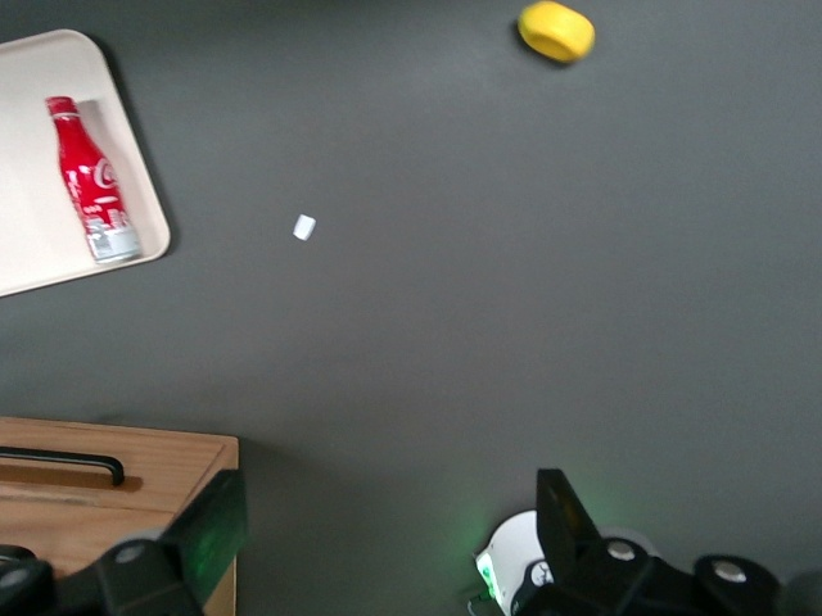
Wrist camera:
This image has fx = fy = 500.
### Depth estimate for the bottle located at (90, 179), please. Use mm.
572

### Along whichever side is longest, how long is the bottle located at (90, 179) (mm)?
192

